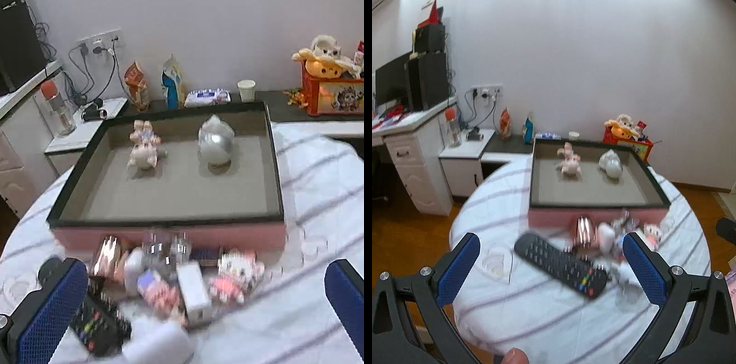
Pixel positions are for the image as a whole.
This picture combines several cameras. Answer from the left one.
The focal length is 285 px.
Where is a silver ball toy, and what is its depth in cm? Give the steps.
Location: (217, 142)
Opposite edges: (198, 142), (233, 142)
Size in the image = 233 − 198 = 35 px
Real size ≈ 5.0 cm
Distance = focal length × real size / size in the image = 285 × 5.0 / 35 = 40.7 cm
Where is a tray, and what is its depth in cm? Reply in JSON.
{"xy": [274, 179], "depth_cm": 32.0}
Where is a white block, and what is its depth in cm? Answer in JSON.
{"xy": [159, 354], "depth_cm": 20.0}
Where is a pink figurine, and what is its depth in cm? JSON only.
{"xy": [143, 151], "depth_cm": 41.2}
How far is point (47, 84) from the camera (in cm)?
101.0
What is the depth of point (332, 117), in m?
1.002
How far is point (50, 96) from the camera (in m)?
1.039
